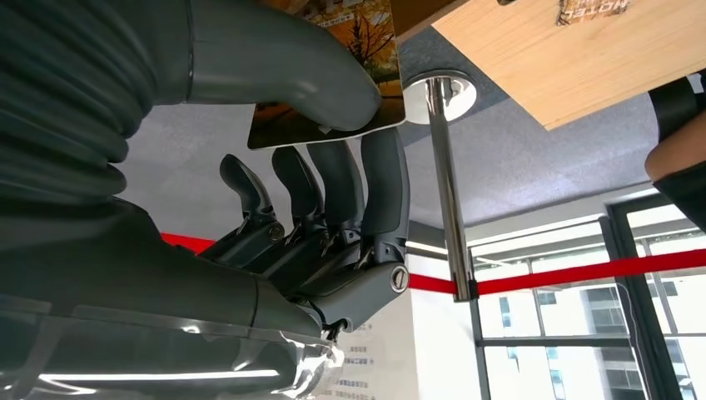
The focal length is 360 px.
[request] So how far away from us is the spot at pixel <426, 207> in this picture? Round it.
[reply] About 2.33 meters.
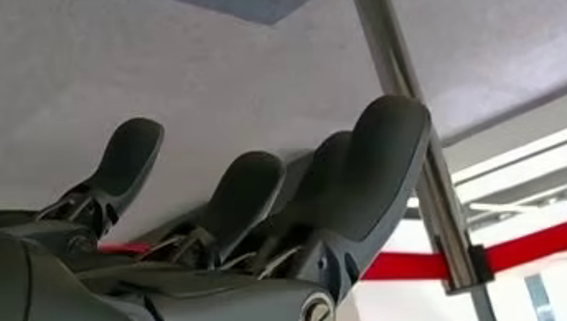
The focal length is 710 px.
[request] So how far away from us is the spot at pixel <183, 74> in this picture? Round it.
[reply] About 1.87 meters.
